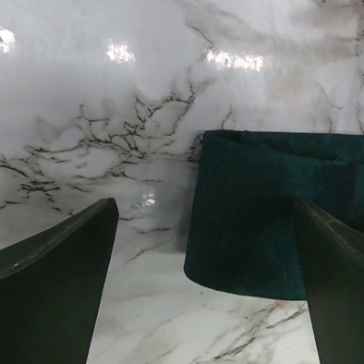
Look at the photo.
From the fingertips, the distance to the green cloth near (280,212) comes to 4 cm.
